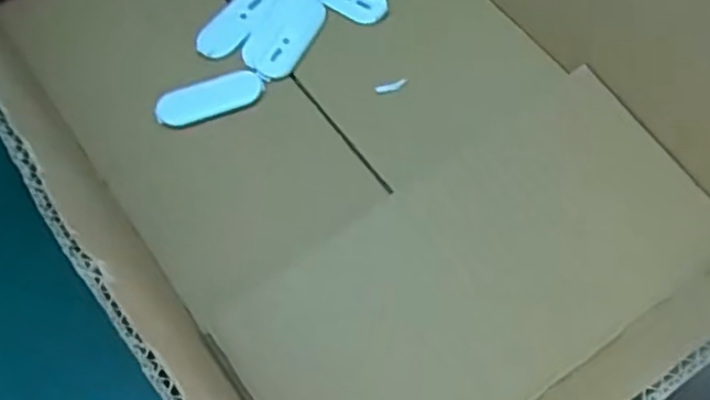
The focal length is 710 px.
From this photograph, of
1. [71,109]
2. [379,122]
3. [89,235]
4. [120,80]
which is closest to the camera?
[89,235]

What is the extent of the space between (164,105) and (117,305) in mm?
146

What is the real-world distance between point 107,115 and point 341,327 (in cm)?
23.5

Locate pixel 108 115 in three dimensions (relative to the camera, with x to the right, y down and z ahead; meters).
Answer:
(-0.147, -0.051, 0.431)

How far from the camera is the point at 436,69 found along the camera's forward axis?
0.332 m

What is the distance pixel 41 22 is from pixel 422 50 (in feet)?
0.665

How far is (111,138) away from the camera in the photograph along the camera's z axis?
1.420ft

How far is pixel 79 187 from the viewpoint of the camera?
25.8 centimetres

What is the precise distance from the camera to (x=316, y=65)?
1.128 ft

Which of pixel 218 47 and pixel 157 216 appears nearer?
pixel 218 47

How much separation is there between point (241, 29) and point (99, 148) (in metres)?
0.130

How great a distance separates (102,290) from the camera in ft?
0.680

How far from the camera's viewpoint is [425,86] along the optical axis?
0.329 m

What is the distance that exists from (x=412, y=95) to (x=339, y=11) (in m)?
0.060

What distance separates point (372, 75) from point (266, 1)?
0.231 ft

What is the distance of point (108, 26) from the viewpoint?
433 mm

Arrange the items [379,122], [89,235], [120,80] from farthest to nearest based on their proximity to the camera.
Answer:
[120,80]
[379,122]
[89,235]

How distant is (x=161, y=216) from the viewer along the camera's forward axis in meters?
0.433

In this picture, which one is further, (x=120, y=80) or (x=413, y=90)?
(x=120, y=80)

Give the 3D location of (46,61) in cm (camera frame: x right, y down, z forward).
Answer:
(-16.3, -7.3, 38.2)

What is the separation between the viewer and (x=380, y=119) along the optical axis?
1.068ft

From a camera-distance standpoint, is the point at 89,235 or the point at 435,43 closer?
the point at 89,235

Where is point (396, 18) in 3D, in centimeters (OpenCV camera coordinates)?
(2.1, -8.9, 34.7)
